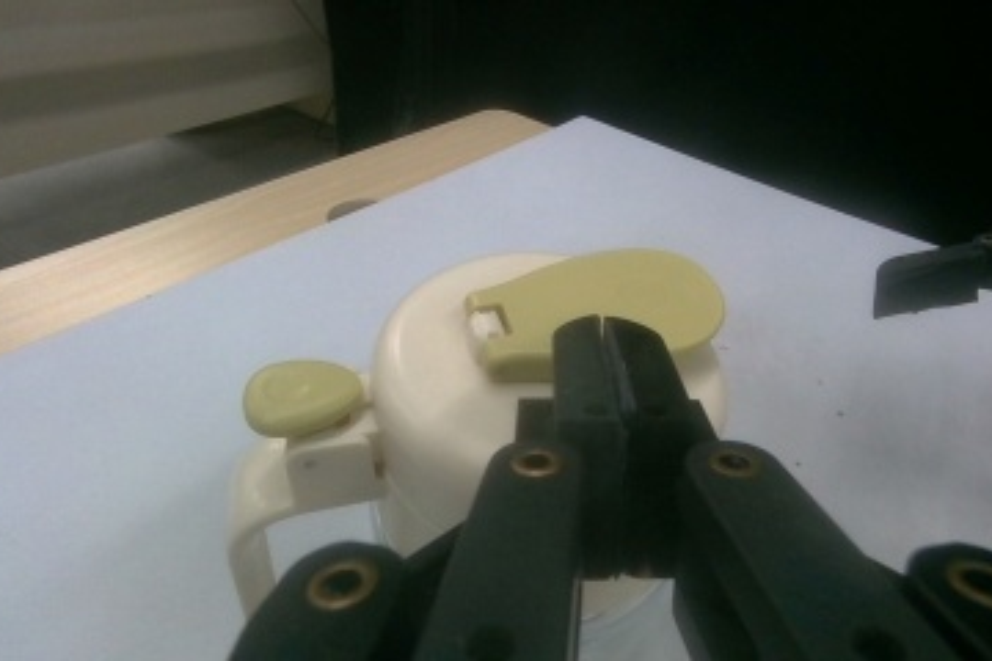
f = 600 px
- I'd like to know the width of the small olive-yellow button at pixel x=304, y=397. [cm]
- 1.5 cm
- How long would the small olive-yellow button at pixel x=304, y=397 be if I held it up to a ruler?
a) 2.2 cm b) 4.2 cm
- a
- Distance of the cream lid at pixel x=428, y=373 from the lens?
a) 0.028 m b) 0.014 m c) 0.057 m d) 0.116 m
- d
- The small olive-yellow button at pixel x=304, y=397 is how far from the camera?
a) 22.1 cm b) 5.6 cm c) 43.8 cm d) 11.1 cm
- d
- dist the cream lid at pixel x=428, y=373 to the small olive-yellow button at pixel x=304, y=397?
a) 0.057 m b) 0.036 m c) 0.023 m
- c
